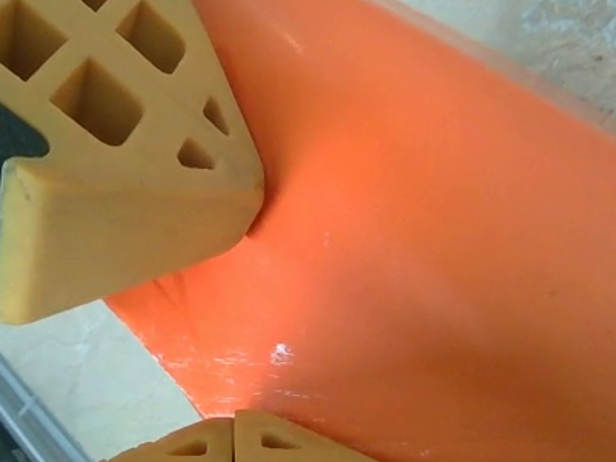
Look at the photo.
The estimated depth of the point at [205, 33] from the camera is 4 in.
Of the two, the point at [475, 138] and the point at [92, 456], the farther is the point at [92, 456].
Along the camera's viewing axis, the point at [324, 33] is 4 in out.
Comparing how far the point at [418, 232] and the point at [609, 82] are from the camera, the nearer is the point at [418, 232].
